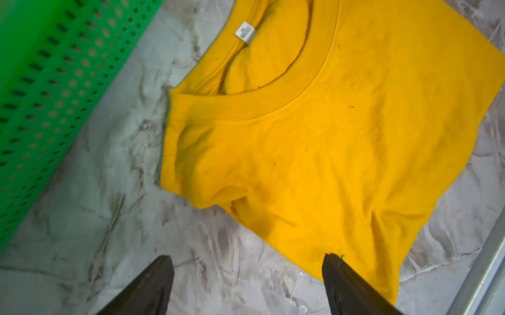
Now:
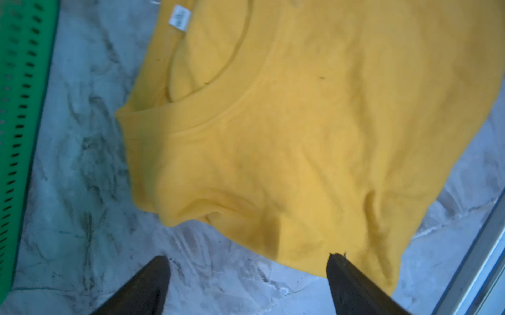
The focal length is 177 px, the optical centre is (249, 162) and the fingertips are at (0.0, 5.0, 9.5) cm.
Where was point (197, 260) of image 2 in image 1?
[224, 264]
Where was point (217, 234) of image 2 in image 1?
[251, 239]
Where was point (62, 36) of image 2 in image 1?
[155, 28]
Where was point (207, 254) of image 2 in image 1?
[236, 259]
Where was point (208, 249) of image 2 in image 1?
[239, 254]
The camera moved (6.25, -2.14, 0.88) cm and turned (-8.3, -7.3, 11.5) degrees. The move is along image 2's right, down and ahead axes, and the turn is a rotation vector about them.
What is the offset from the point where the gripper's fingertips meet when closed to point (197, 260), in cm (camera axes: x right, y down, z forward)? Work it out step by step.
Match in image 1: (224, 264)
Lens distortion: small
Without the rotation = (224, 264) rotated by (8.3, 7.3, -11.5) degrees = (264, 233)
Disparity in x = 264 − 197 = 67 px
Pixels from centre = 264 − 249 = 15 px
Depth = (focal length × move right − pixels from centre × move ahead) / disparity = (177 × 6.25 − 15 × 0.88) / 67 = (1106.25 − 13.2) / 67 = 1093.05 / 67 = 16.3 cm
Right of the camera ≈ -4.9 cm
Down from the camera ≈ 8.4 cm
Offset = (right, down, depth) − fingertips = (-4.9, 8.4, 16.3) − (0.0, 5.0, 9.5) = (-4.9, 3.4, 6.8) cm
Between the fingers? no
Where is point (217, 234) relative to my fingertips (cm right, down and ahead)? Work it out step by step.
Match in image 1: (251, 239)
Lens distortion: small
Without the rotation = (251, 239) rotated by (8.3, 7.3, -11.5) degrees = (285, 207)
Disparity in x = 285 − 217 = 68 px
Pixels from centre = 285 − 249 = 36 px
Depth = (focal length × move right − pixels from centre × move ahead) / disparity = (177 × 6.25 − 36 × 0.88) / 68 = (1106.25 − 31.68) / 68 = 1074.57 / 68 = 15.8 cm
Right of the camera ≈ -2.9 cm
Down from the camera ≈ 6.0 cm
Offset = (right, down, depth) − fingertips = (-2.9, 6.0, 15.8) − (0.0, 5.0, 9.5) = (-2.9, 1.0, 6.3) cm
Between the fingers? no
